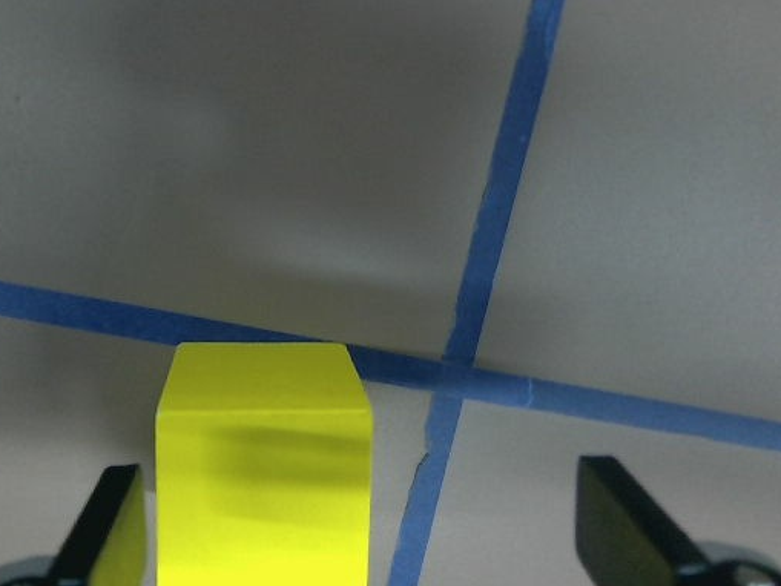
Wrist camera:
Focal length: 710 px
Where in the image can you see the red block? I can't spot any red block.
